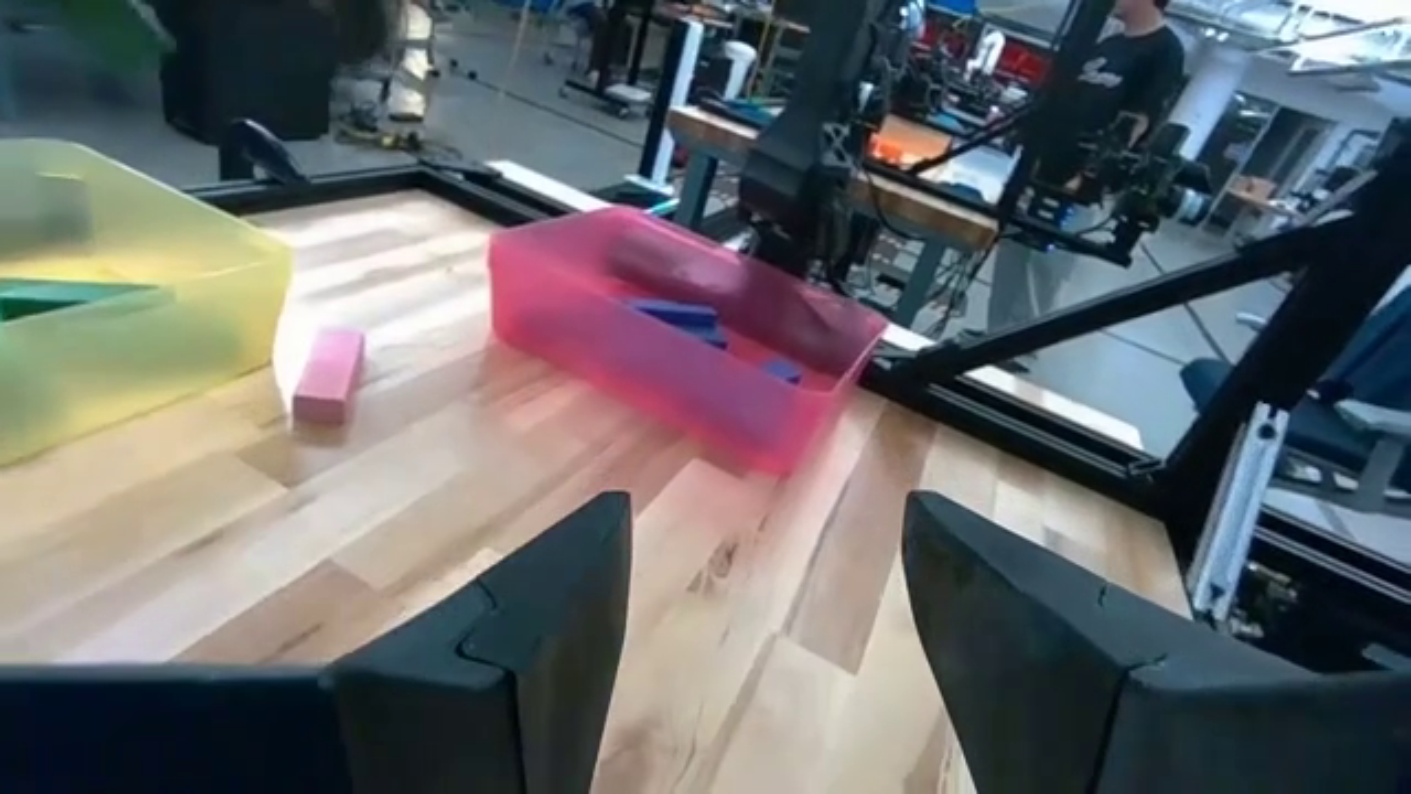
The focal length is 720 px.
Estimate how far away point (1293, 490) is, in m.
2.090
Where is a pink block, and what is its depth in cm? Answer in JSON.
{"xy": [325, 389], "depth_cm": 37.4}
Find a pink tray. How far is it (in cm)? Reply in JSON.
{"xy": [633, 345], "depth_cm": 44.8}
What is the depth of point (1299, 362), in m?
0.483
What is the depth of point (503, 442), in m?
0.405
